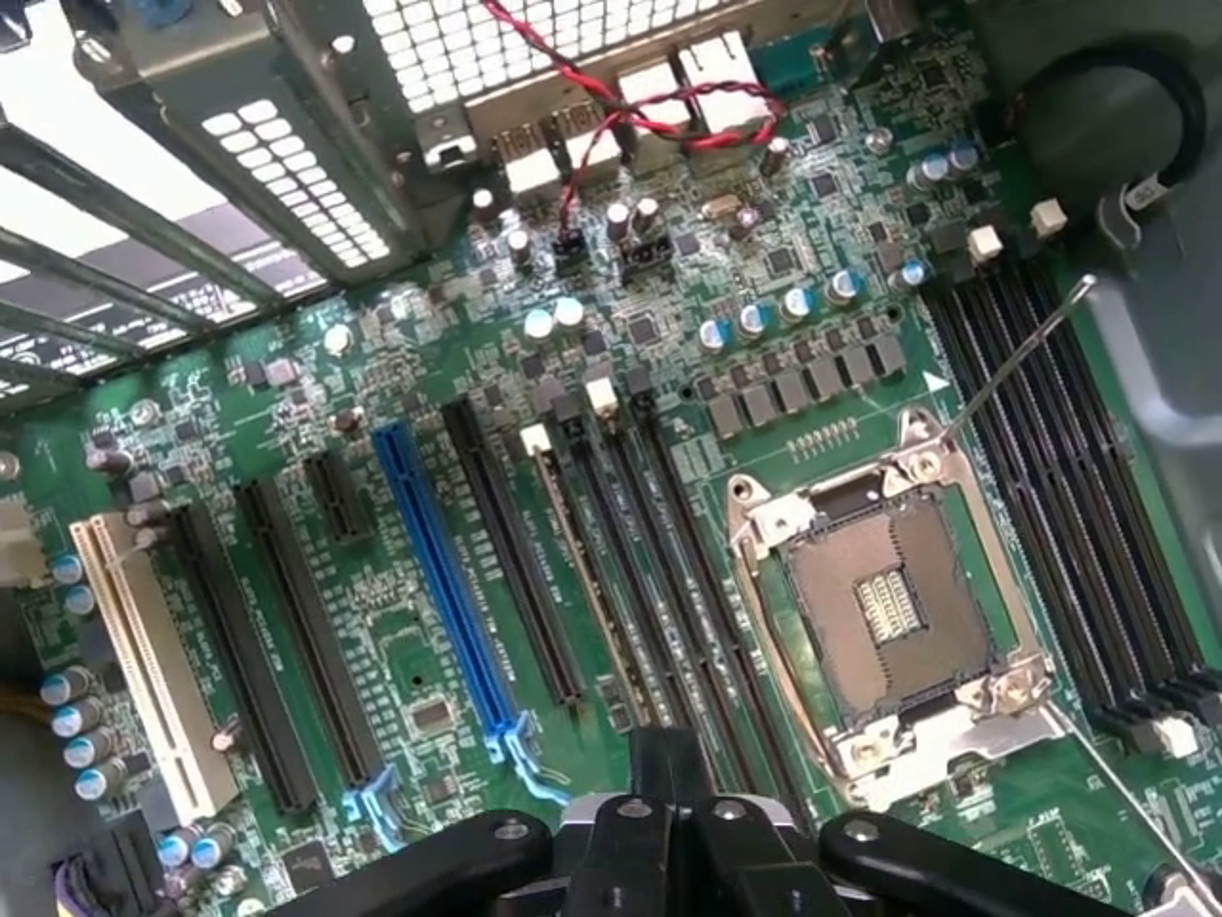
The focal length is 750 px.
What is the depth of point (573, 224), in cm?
22.1
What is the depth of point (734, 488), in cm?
22.4
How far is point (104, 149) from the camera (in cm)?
12.5
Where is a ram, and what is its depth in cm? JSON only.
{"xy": [598, 589], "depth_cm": 21.7}
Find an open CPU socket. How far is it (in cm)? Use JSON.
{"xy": [888, 612], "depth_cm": 22.3}
